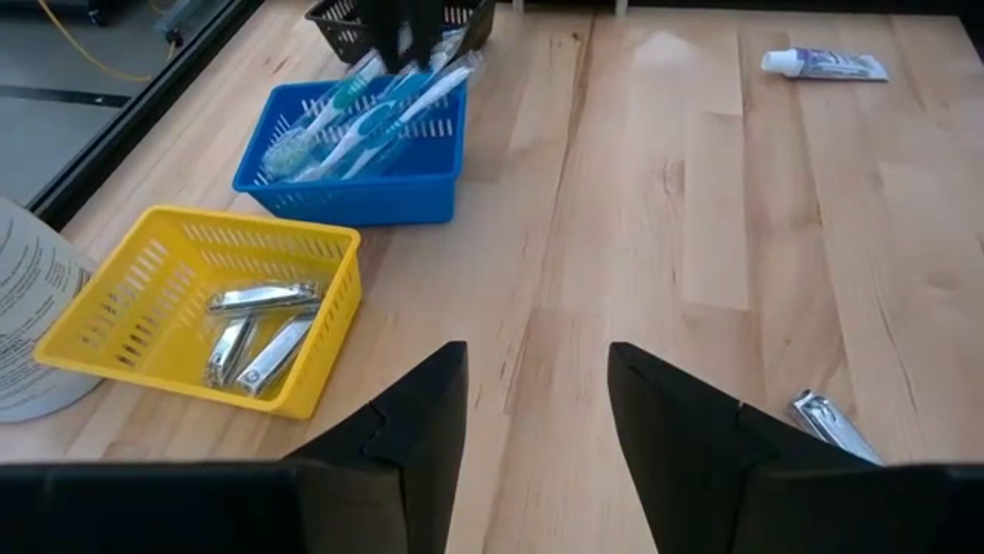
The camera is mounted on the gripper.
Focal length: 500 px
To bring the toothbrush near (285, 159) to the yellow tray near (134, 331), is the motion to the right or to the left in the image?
left
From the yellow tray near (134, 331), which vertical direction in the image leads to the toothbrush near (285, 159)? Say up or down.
up
